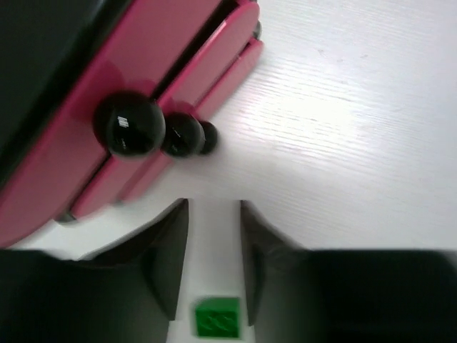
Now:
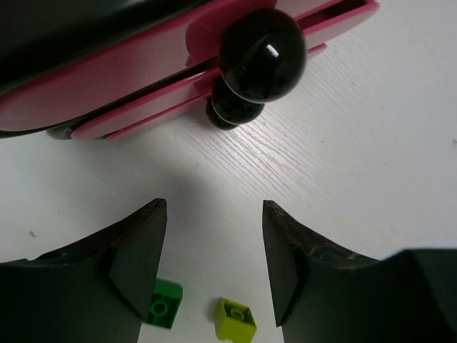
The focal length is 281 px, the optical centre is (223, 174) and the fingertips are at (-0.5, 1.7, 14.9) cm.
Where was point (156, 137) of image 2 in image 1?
[170, 180]
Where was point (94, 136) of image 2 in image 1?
[99, 206]
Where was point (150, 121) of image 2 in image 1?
[145, 176]
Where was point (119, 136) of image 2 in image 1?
[132, 194]
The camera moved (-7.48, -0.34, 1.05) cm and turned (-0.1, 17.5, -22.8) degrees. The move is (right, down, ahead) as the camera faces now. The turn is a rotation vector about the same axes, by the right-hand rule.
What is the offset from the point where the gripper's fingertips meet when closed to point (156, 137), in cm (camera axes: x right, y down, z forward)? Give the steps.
Match in image 1: (170, 180)
Lens distortion: small
With the camera's turn undone = (170, 180) rotated by (0.1, -17.5, 22.8) degrees = (77, 139)
Parallax in x = 77 - 156 = -79 px
Pixels from centre = 77 - 223 = -146 px
Depth = (focal length * move right - pixels from centre * move ahead) / parallax = (281 * (-7.48) - (-146) * 1.05) / (-79) = (-2101.88 - (-153.3)) / (-79) = -1948.58 / (-79) = 24.7 cm
Right of the camera = (x - centre x) * depth / focal length = (156 - 223) * 24.7 / 281 = -5.9 cm
Down from the camera = (y - centre y) * depth / focal length = (137 - 174) * 24.7 / 281 = -3.3 cm
From the fingertips = (right, down, depth) - fingertips = (-5.9, -3.3, 24.7) - (-0.5, 1.7, 14.9) = (-5.4, -5.0, 9.8) cm
Between the fingers? no
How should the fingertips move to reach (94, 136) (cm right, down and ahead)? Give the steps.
Match in image 1: (99, 206)
Lens distortion: small
With the camera's turn undone = (99, 206) rotated by (0.1, -17.5, 22.8) degrees = (-25, 131)
Parallax in x = -25 - 94 = -119 px
Pixels from centre = -25 - 223 = -248 px
Depth = (focal length * move right - pixels from centre * move ahead) / parallax = (281 * (-7.48) - (-248) * 1.05) / (-119) = (-2101.88 - (-260.4)) / (-119) = -1841.48 / (-119) = 15.5 cm
Right of the camera = (x - centre x) * depth / focal length = (94 - 223) * 15.5 / 281 = -7.1 cm
Down from the camera = (y - centre y) * depth / focal length = (136 - 174) * 15.5 / 281 = -2.1 cm
From the fingertips = (right, down, depth) - fingertips = (-7.1, -2.1, 15.5) - (-0.5, 1.7, 14.9) = (-6.6, -3.8, 0.6) cm
Between the fingers? no
